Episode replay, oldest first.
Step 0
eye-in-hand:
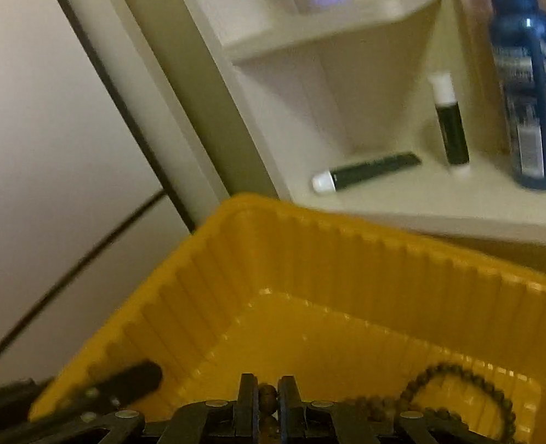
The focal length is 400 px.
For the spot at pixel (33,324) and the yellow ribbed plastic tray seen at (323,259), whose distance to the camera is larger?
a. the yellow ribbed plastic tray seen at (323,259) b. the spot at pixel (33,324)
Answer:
b
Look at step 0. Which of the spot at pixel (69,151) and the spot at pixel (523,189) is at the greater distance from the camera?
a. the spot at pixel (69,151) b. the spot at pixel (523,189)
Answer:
a
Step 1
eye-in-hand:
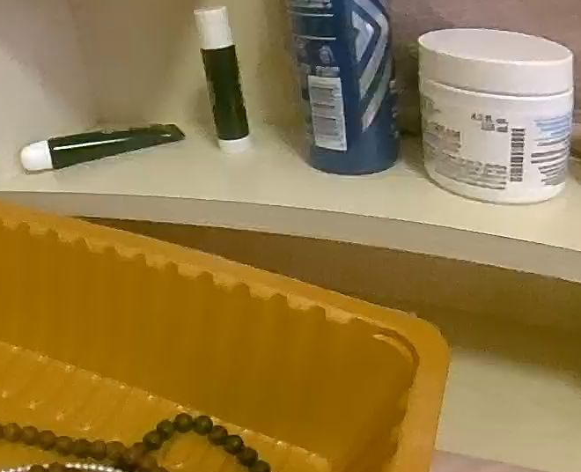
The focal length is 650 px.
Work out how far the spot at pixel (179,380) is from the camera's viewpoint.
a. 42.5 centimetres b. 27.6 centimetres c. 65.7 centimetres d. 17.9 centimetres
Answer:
b
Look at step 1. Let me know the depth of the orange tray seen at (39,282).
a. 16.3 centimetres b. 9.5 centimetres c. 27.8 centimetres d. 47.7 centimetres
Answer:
c
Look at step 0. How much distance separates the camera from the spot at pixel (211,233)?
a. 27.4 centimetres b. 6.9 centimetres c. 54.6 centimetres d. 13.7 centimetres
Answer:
a
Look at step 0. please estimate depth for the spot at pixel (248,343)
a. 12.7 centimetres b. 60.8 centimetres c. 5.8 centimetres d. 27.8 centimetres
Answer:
d
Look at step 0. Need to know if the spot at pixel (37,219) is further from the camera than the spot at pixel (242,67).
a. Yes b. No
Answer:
a
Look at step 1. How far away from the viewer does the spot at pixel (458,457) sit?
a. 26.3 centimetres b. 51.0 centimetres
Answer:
a
